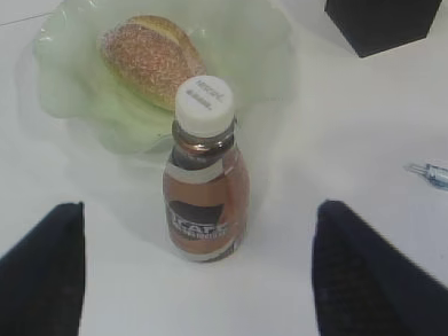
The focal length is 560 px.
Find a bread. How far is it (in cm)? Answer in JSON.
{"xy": [148, 52], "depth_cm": 45.6}
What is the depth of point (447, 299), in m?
0.082
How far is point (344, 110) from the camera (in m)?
0.489
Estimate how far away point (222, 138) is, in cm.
30.8
